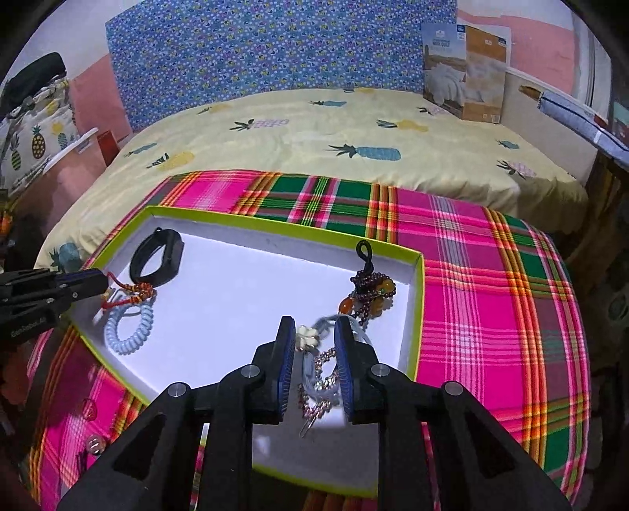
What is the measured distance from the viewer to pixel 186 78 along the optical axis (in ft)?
2.762

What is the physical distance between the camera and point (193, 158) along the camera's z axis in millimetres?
545

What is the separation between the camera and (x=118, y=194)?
0.457 meters

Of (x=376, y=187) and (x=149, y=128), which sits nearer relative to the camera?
(x=376, y=187)

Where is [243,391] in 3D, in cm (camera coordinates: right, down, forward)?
(-2.2, 4.1, 6.8)

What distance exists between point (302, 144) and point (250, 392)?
0.578m

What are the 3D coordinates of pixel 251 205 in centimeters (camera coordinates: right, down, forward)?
(-6.6, -6.3, 25.2)

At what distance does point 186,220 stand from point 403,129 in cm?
69.7

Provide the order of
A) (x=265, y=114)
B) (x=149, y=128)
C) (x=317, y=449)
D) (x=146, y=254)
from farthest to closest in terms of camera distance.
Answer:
(x=149, y=128) > (x=265, y=114) > (x=146, y=254) > (x=317, y=449)

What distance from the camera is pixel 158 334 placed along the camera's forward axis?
15.3 cm

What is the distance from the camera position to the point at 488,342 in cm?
13.7

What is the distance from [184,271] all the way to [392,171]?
40.9 cm

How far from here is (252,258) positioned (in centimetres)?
19.8

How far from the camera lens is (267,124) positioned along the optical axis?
697 mm

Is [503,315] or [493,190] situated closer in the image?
[503,315]

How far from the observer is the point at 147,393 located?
4.54 inches

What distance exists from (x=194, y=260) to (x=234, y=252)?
4.0 cm
